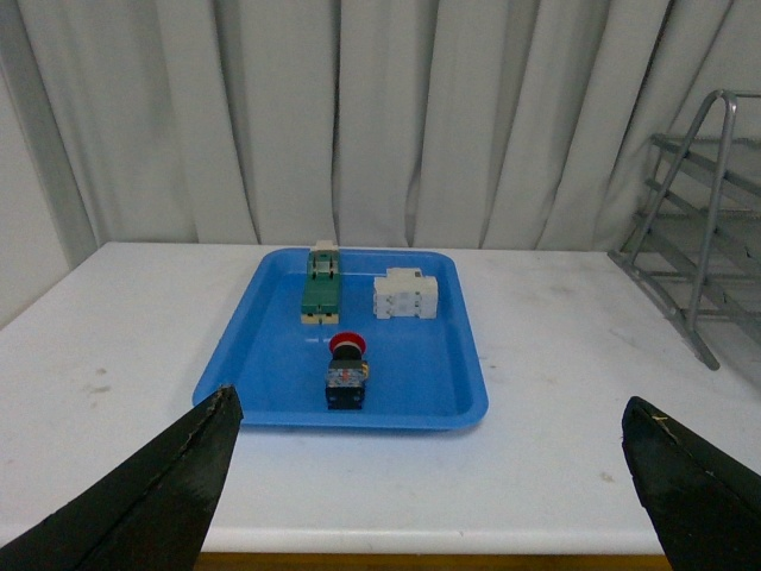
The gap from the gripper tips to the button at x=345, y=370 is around 0.357 meters.
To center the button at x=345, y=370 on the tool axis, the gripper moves 0.041 meters left and 0.221 meters down.
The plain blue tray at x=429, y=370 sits 0.413 meters from the gripper's fingertips.
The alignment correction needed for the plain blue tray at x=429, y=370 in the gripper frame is 0.045 meters right and 0.257 meters down.
